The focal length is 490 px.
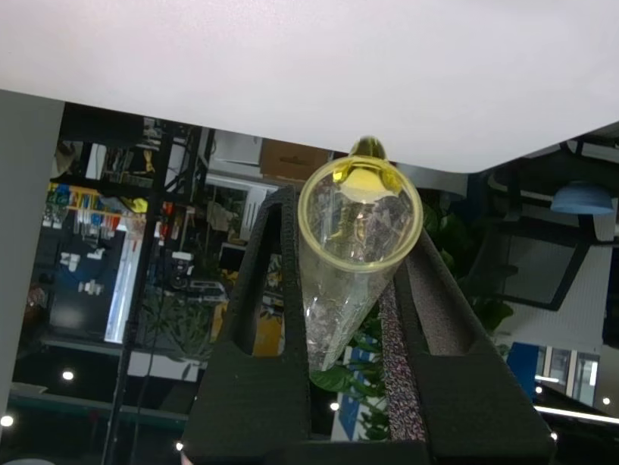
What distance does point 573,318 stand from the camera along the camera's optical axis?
2681 millimetres

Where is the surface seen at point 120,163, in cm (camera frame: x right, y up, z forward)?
(-104.2, 38.0, 264.1)

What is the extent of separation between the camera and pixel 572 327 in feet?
8.802

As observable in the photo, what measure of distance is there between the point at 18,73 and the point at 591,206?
1.911 metres

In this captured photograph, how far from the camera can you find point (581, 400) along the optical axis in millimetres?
3864

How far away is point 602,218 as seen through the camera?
2158mm

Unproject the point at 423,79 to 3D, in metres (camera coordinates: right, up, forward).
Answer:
(0.067, 0.091, 0.289)

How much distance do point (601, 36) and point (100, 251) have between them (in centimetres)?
397.7

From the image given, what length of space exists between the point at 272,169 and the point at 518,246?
1.226 m

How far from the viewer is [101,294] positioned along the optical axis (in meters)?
3.819

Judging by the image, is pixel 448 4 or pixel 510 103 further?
pixel 510 103

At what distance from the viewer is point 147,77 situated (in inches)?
14.78

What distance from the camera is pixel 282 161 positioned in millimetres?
2525

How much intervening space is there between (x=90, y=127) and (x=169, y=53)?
5.240ft

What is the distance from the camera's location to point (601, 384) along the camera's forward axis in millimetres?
3864

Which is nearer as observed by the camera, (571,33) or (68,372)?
(571,33)

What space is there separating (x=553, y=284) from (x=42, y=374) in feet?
12.284

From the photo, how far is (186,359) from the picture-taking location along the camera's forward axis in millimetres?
3829

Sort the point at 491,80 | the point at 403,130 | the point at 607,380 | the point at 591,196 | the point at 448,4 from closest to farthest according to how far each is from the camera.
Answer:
the point at 448,4, the point at 491,80, the point at 403,130, the point at 591,196, the point at 607,380

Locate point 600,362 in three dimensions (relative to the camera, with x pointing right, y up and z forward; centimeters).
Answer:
(225.0, -100.1, 385.1)

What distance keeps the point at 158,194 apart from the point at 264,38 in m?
1.299

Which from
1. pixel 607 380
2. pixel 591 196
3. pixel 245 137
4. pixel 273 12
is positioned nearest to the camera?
pixel 273 12

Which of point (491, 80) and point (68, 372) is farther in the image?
point (68, 372)
